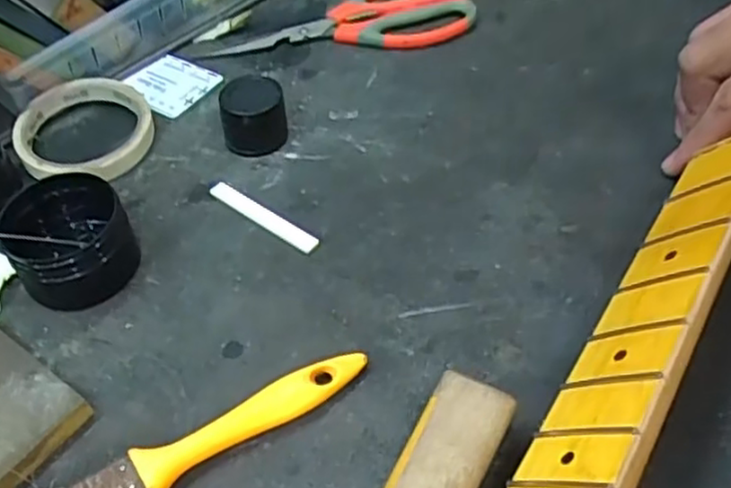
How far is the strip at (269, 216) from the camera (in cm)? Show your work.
Edges: (212, 186), (315, 248)
True span ≈ 7.1 cm
Apparent span = √((315 - 212)² + (248 - 186)²) = 120 px
Focal length ≈ 700 px
Depth = focal length · true span / apparent span = 700 · 7.1 / 120 = 41.4 cm
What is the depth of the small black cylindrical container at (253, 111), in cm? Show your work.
Edges: (253, 74), (253, 157)
True span ≈ 5.3 cm
Apparent span = 157 - 74 = 83 px
Depth = focal length · true span / apparent span = 700 · 5.3 / 83 = 44.7 cm
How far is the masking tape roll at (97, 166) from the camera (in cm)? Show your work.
Edges: (12, 129), (154, 129)
True span ≈ 9.6 cm
Apparent span = 154 - 12 = 142 px
Depth = focal length · true span / apparent span = 700 · 9.6 / 142 = 47.3 cm
